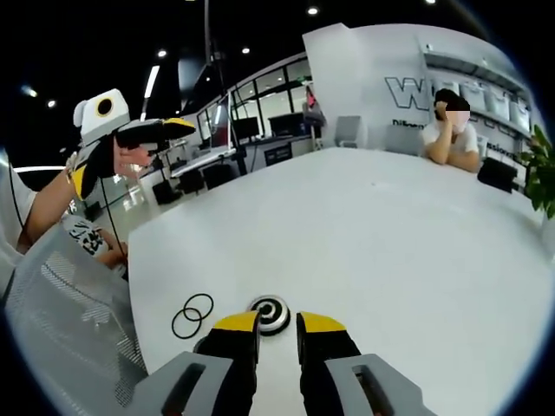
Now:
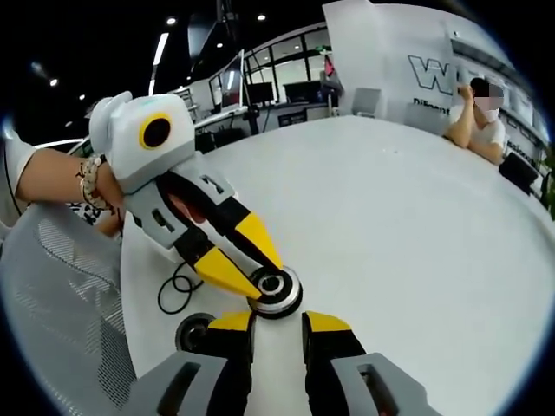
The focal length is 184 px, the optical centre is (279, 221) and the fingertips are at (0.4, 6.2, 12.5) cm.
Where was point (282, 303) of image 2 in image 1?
[275, 323]
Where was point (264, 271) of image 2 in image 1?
[260, 300]
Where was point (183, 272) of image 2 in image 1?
[192, 305]
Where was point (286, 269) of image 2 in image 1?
[277, 298]
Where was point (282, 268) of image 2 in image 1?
[273, 297]
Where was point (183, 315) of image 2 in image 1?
[195, 339]
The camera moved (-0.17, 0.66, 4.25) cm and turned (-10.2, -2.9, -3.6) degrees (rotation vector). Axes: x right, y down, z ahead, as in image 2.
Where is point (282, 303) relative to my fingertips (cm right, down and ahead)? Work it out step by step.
In image 1: (275, 323)
Lens distortion: too large to triangulate
Depth by eye ≈ 11.8 cm
Right of the camera ≈ 0.2 cm
Down from the camera ≈ 5.7 cm
Offset = (right, down, depth) - fingertips = (0.2, 5.7, 11.8) - (0.4, 6.2, 12.5) = (-0.2, -0.5, -0.7) cm
Would the fingertips close on that exact spot? yes
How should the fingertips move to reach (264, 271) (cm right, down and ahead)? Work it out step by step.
In image 1: (260, 300)
Lens distortion: small
Without the rotation = (260, 300) rotated by (10.2, 2.9, 3.6) degrees = (267, 262)
Parallax in y = 262 - 271 = -9 px, too small to triangulate
Depth by eye ≈ 13.9 cm
Right of the camera = (x - centre x) * depth / focal length = (264 - 279) * 13.9 / 184 = -1.1 cm
Down from the camera = (y - centre y) * depth / focal length = (271 - 221) * 13.9 / 184 = 3.8 cm
Offset = (right, down, depth) - fingertips = (-1.1, 3.8, 13.9) - (0.4, 6.2, 12.5) = (-1.5, -2.4, 1.4) cm
Would the fingertips close on that exact spot? no
